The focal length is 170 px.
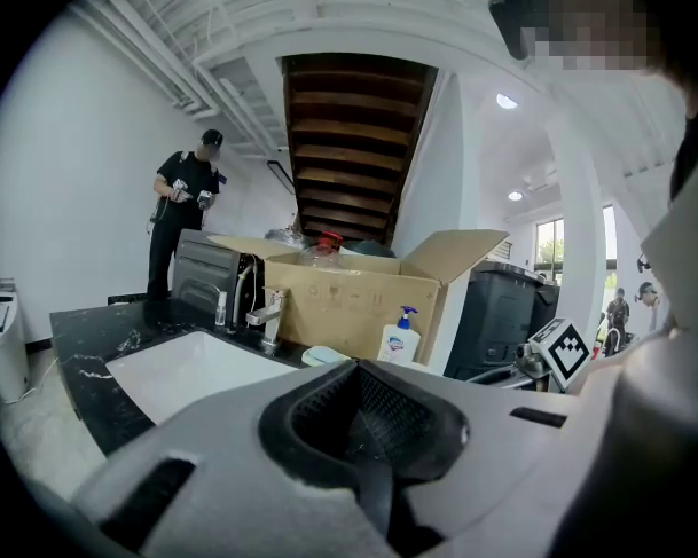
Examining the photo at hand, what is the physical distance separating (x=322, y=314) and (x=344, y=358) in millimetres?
139

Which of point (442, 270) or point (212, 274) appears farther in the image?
point (212, 274)

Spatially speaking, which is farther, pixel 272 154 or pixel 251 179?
pixel 251 179

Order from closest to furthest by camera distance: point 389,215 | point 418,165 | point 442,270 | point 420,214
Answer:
point 442,270, point 420,214, point 418,165, point 389,215

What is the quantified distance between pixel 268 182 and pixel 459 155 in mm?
3597

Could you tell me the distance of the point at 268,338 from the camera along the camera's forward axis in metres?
0.467

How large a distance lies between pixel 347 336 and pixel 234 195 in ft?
10.867

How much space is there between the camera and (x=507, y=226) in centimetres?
305.2

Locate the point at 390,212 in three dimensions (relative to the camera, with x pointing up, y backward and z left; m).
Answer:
(0.858, -2.103, -0.529)

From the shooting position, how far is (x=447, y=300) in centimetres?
69.5

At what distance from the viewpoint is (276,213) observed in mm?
3403

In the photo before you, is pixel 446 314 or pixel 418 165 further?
pixel 418 165

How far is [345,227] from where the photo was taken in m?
2.625

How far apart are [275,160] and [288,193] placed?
2.810 ft

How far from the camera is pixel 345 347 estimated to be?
1.658 ft

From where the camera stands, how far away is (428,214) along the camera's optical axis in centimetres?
114.1

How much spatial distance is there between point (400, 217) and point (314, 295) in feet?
7.141

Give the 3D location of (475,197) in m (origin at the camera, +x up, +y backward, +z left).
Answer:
(0.389, -0.665, -0.600)

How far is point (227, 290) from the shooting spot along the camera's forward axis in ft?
2.493

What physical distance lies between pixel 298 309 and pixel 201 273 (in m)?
0.704

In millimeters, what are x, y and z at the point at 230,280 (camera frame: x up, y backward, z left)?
(-8, -756, 576)

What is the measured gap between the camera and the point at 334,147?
5.264 ft

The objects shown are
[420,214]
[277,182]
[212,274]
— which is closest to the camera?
[212,274]
